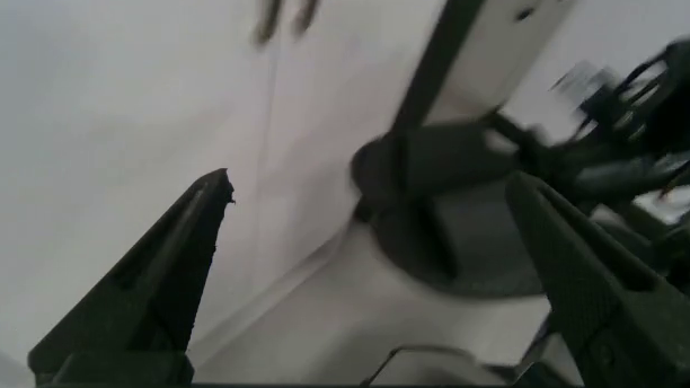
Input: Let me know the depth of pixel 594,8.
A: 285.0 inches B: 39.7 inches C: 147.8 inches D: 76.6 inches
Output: B: 39.7 inches
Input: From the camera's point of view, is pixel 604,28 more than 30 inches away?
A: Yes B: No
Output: A: Yes
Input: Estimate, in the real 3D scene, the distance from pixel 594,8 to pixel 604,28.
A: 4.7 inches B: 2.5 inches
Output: B: 2.5 inches
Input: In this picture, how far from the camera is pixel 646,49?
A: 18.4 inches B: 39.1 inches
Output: B: 39.1 inches
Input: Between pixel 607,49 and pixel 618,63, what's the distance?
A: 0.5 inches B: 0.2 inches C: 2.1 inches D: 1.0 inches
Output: C: 2.1 inches
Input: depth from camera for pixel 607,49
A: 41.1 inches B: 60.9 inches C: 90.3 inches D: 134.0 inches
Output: A: 41.1 inches
